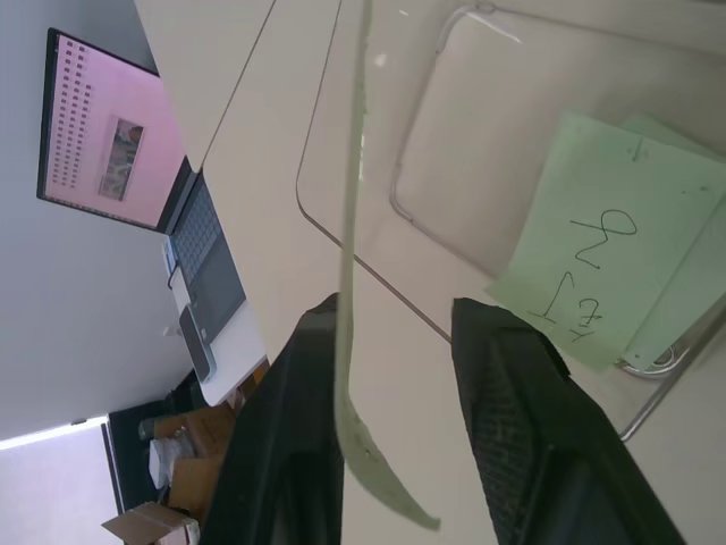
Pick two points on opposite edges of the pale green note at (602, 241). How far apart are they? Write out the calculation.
True size ≈ 4.9 cm
Opposite edges: (531, 210), (673, 273)
Apparent size = √((673 − 531)² + (273 − 210)²) = 155 px
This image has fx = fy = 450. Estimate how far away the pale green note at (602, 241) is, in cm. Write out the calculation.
Distance = focal length × true size / apparent size = 450 × 4.9 / 155 = 14.2 cm
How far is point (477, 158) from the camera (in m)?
0.195
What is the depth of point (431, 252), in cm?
21.9
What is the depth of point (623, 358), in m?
0.148
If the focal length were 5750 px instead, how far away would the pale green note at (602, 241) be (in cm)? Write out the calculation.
Distance = focal length × true size / apparent size = 5750 × 4.9 / 155 = 181.8 cm
